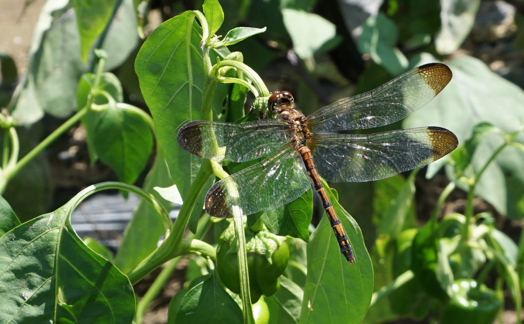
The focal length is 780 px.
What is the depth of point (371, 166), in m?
0.204
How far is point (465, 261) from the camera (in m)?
0.262
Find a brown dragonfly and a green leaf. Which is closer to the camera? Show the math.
Brown dragonfly: pixel (320, 146), depth ≈ 21.0 cm
Green leaf: pixel (174, 90), depth ≈ 16.4 cm
Comparison: 16.4 < 21.0
Closer to the camera: green leaf
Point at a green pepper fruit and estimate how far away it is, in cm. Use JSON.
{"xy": [258, 261], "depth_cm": 16.5}
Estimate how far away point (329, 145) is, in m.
0.211
